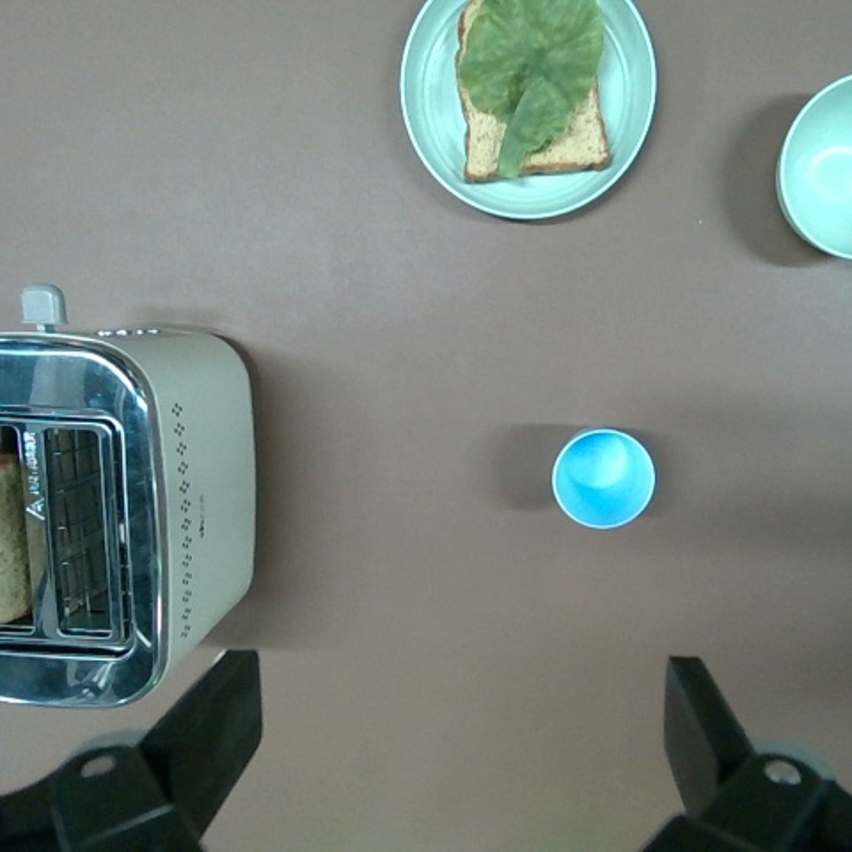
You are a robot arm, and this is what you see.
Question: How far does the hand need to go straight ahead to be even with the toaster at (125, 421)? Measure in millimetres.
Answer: 267 mm.

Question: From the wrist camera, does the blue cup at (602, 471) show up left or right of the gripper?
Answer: Right.

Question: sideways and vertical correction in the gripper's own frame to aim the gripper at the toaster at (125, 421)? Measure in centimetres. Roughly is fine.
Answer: Left 23 cm, up 5 cm.

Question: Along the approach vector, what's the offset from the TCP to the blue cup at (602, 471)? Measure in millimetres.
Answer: 433 mm.

